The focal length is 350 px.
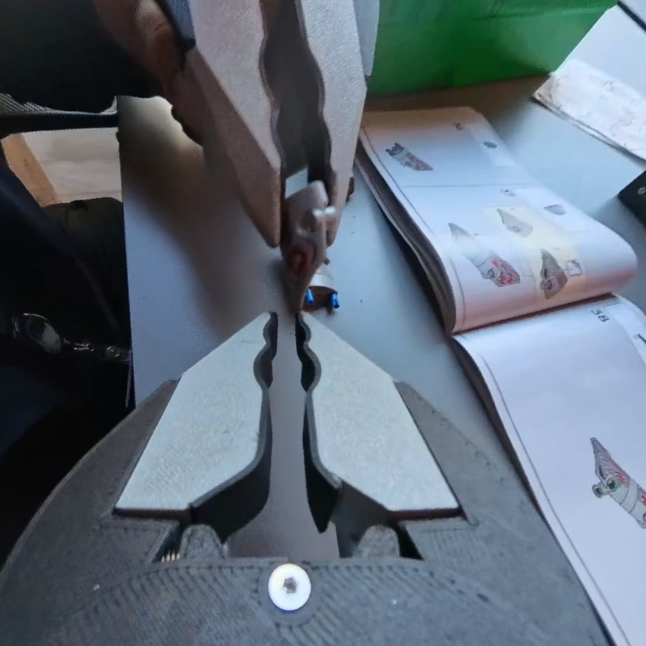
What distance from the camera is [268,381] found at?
0.118m

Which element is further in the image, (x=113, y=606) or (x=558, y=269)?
(x=558, y=269)

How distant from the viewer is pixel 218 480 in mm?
65

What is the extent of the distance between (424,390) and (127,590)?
0.535 ft

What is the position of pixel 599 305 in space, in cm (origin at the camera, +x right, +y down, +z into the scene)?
(16.8, -1.0, 23.5)

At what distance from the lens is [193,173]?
226mm

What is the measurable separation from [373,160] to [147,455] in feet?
0.788

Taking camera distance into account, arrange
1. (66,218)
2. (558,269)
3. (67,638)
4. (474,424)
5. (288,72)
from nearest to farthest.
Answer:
(67,638), (288,72), (474,424), (558,269), (66,218)

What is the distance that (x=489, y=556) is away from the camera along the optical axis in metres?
0.058

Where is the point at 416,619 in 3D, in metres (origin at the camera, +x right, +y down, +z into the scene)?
(0.012, 0.040, 0.045)

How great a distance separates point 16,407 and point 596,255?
0.356 meters

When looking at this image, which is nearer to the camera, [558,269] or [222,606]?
[222,606]

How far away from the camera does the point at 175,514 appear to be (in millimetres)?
58

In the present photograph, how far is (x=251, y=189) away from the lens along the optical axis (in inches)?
4.81

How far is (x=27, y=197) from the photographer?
0.230 meters

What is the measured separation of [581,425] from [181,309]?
0.712ft

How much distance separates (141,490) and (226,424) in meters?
0.022

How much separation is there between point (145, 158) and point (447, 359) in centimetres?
22.4

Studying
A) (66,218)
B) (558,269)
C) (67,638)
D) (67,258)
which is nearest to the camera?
(67,638)

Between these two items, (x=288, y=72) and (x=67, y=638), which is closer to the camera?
(x=67, y=638)

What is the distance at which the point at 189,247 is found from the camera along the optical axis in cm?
19.8

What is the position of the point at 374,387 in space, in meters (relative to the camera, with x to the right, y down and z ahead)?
(0.013, 0.018, 0.095)

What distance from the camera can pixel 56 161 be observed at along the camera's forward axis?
115.2 centimetres
